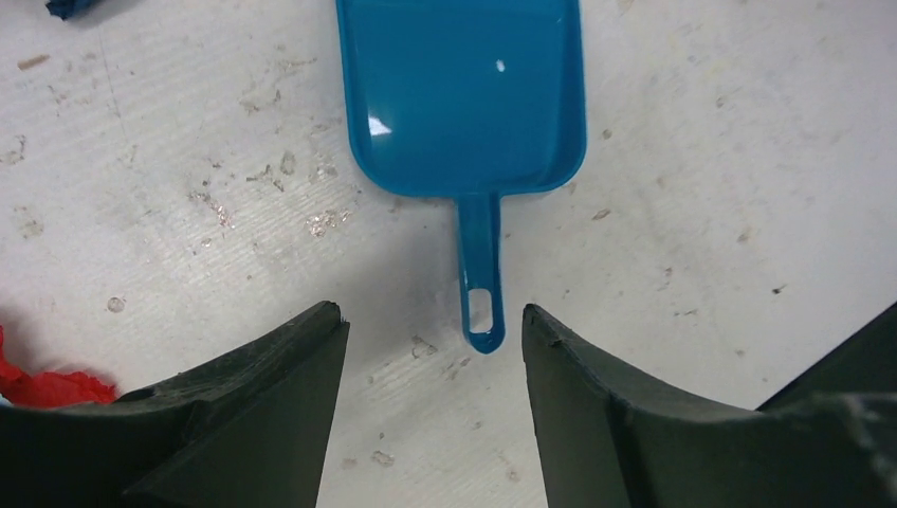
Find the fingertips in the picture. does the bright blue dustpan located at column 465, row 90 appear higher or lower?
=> Higher.
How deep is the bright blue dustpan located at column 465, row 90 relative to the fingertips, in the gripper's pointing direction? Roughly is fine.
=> 5 inches.
